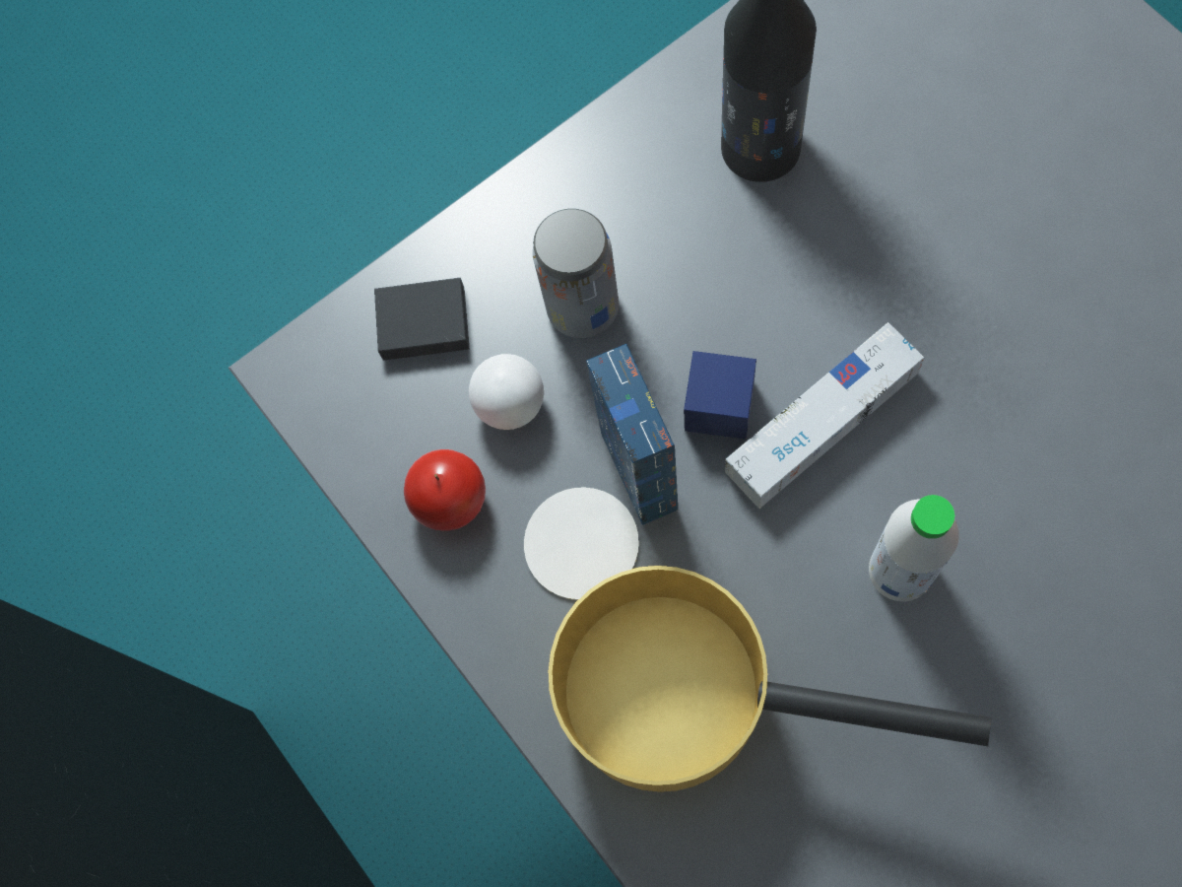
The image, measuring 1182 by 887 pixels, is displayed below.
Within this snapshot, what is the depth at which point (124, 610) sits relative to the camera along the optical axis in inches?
86.47

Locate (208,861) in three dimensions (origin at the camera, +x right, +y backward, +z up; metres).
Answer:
(-0.381, -1.372, -0.417)

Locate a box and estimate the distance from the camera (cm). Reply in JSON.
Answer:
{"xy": [634, 434], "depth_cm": 104.5}

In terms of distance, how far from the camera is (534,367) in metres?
1.217

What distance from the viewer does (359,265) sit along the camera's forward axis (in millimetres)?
2362

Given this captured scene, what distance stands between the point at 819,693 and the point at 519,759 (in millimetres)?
1101

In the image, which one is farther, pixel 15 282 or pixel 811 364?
pixel 15 282

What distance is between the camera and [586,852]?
6.641ft

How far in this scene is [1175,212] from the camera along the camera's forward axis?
4.141 feet

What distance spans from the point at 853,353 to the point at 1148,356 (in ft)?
0.870

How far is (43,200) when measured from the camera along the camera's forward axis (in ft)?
8.043

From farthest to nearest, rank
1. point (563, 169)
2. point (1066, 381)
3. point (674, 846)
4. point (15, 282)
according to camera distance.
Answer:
1. point (15, 282)
2. point (563, 169)
3. point (1066, 381)
4. point (674, 846)

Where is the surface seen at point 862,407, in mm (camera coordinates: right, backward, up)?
(233, -1185, 31)

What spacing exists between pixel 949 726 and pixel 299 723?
133.1 cm

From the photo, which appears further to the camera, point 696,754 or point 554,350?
point 554,350

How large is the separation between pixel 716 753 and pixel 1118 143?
26.80 inches

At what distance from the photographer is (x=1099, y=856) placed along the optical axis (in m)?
1.090

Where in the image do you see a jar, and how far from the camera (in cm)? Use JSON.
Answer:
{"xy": [576, 272], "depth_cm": 114.1}

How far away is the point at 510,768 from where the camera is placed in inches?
81.56
